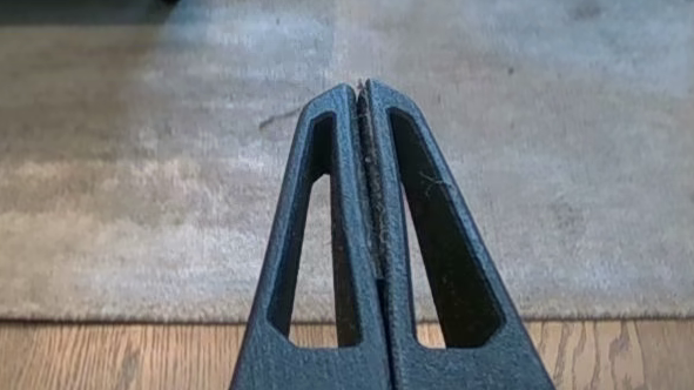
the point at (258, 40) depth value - 37.6 in.
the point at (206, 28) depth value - 37.8 in.
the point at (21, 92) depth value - 35.4 in.
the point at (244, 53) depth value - 37.1 in.
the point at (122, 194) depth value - 33.0 in.
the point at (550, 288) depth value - 31.7 in.
